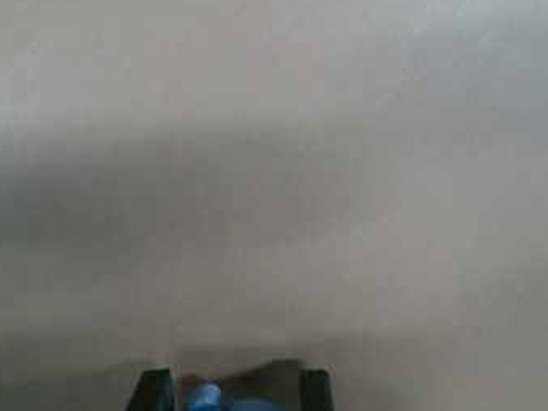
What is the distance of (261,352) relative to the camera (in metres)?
0.167

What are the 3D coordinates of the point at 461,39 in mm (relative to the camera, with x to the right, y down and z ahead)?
(46, -41, 150)

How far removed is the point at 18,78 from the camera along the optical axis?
157mm

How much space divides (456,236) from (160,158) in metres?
0.078

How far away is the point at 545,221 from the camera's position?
157 mm

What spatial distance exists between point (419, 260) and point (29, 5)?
0.386ft

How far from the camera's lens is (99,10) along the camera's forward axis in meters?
0.153

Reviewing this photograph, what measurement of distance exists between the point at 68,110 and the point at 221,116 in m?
0.039

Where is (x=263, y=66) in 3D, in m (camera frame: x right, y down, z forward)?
(-0.003, -0.035, 0.153)

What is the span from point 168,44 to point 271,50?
26 mm

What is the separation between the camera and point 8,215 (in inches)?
6.43

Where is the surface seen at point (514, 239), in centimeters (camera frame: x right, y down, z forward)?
(6.1, 0.8, 15.8)

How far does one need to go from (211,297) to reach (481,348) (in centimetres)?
7.1

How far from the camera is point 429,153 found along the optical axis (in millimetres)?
155

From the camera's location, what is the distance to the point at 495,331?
16.3 centimetres

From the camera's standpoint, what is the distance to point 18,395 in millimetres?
172

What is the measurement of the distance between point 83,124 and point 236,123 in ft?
0.129

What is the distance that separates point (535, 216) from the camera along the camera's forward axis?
0.157 meters
